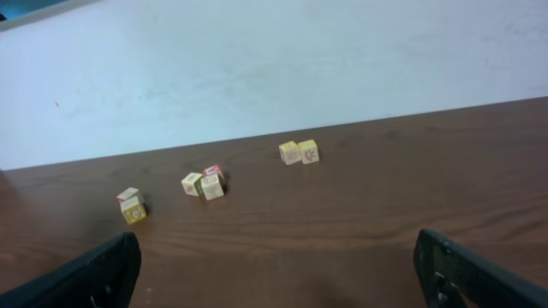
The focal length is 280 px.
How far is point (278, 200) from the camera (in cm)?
42.6
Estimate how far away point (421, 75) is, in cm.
52.1
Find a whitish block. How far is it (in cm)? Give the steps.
Pixel: (211, 186)
Edges: (208, 175), (215, 197)
Size in pixels = sqrt((215 - 208)^2 + (197 - 175)^2) = 23 px
True size ≈ 3.9 cm
Depth = focal length * true size / size in pixels = 280 * 3.9 / 23 = 47.5 cm
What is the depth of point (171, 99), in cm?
64.0
